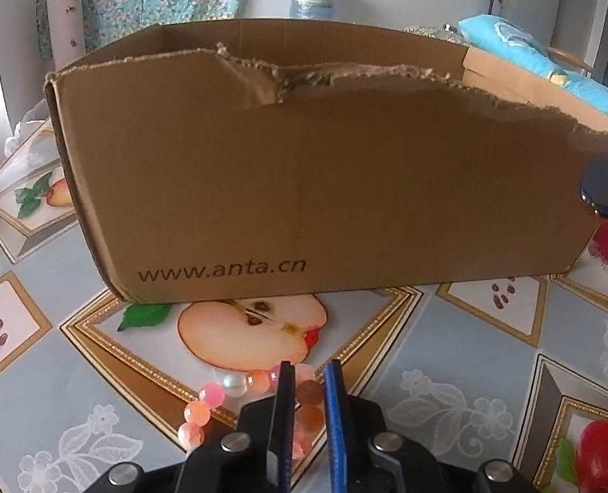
**Question:** How far off is the torn cardboard box at <316, 186> from the surface at <531, 430>?
**Answer:** Between the surface at <531, 430> and the torn cardboard box at <316, 186>, the distance is 14.8 cm.

**Question:** Compute the depth of the fruit-patterned table at <479, 409> in camera coordinates.
**Answer:** Along the camera's viewing axis, the fruit-patterned table at <479, 409> is 13.8 cm out.

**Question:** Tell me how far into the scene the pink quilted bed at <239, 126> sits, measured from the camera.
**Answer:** There isn't a pink quilted bed in this view.

